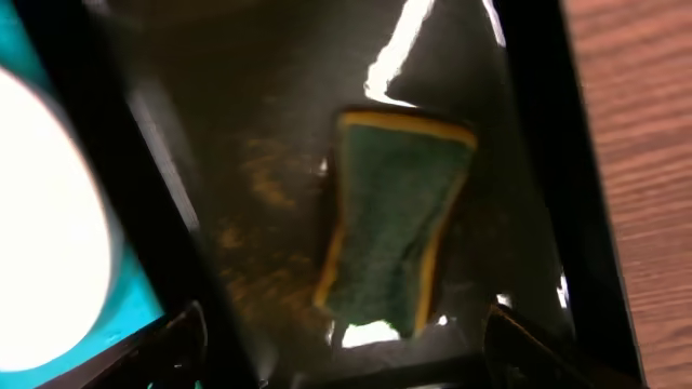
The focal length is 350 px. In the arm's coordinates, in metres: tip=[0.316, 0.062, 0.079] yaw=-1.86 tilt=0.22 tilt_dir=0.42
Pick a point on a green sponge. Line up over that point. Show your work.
Green sponge: pixel (391, 220)
Spot straight below the gripper: (363, 239)
Offset right in the image: about 0.012 m
Offset up in the image: about 0.010 m
Image right, in the arm's axes = (cos(yaw), sin(yaw)) = (cos(-1.86), sin(-1.86)) = (-0.285, -0.958)
Image up, in the arm's axes = (-sin(yaw), cos(yaw)) = (0.958, -0.285)
Move = offset right * image right + offset up * image up = 0.012 * (-0.285, -0.958) + 0.010 * (0.958, -0.285) = (0.006, -0.014) m
Goal = tip + move = (0.316, 0.062) + (0.006, -0.014) = (0.322, 0.048) m
Distance to move = sqrt(0.006^2 + (-0.014)^2) = 0.015 m
Lined up before the move (within 0.02 m)? 0.015 < 0.02, so yes
